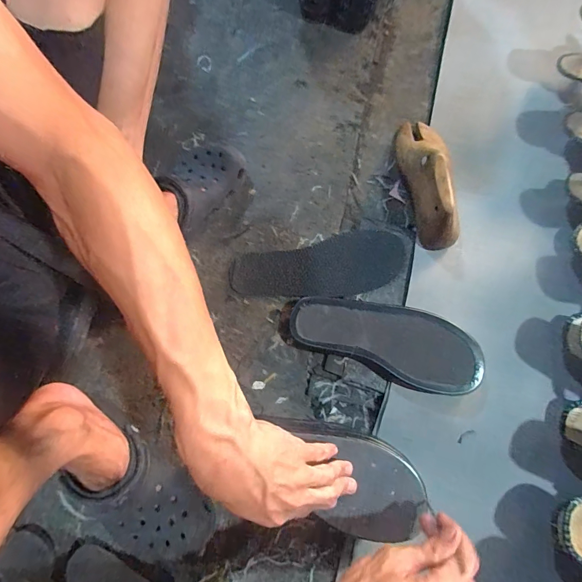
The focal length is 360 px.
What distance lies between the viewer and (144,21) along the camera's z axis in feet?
1.211

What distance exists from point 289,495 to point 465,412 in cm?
27.0

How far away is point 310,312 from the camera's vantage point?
0.492m

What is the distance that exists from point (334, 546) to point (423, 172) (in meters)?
0.514

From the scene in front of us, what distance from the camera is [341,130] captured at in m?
0.601

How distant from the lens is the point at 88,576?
1.500 ft

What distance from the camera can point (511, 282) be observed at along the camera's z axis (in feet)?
1.644

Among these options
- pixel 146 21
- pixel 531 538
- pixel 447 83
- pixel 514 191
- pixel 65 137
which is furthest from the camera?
pixel 447 83

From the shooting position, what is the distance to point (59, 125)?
24.3cm

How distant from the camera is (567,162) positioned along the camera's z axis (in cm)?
54.8

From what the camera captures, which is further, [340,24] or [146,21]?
[340,24]

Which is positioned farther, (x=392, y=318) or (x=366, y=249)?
(x=366, y=249)

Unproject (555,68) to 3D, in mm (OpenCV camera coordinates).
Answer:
(434, -364, 576)

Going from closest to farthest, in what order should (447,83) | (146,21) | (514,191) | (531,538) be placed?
(146,21) < (531,538) < (514,191) < (447,83)

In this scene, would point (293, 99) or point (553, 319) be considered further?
point (293, 99)

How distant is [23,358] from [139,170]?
0.221 metres

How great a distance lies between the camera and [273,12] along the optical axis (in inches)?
26.30

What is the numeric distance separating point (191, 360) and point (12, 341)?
0.655 feet

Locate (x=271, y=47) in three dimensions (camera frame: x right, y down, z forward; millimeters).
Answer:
(-34, -439, 656)

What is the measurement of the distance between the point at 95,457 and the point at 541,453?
53.8 centimetres

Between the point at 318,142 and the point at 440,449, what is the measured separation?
49.3 cm

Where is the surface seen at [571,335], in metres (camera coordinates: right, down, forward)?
(0.378, 0.060, 0.472)

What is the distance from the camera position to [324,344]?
48.0cm
